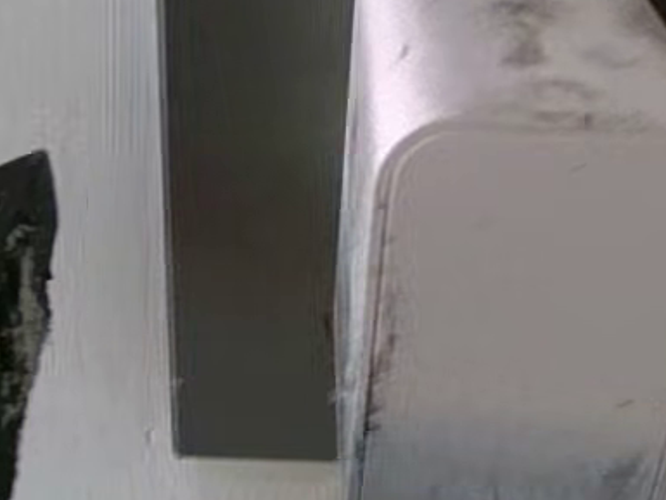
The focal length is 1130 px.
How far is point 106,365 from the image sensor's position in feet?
0.517

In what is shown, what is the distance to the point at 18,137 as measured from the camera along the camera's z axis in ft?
0.461

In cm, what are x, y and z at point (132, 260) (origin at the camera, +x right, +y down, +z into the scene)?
(-2.6, 0.1, 14.8)

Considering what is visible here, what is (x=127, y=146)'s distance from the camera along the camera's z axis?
141 millimetres

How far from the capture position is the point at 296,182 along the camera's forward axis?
0.133 metres

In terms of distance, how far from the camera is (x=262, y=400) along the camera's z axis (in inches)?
5.89

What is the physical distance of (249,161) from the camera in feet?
0.433

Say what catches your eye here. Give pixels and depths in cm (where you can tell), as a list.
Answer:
- dark grey wall socket (256, 121): 12.9 cm
- white adapter (531, 294)

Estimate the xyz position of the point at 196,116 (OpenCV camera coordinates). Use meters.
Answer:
(-0.016, -0.015, 0.129)

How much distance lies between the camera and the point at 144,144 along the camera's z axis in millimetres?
140

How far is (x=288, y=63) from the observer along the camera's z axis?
12.5 centimetres
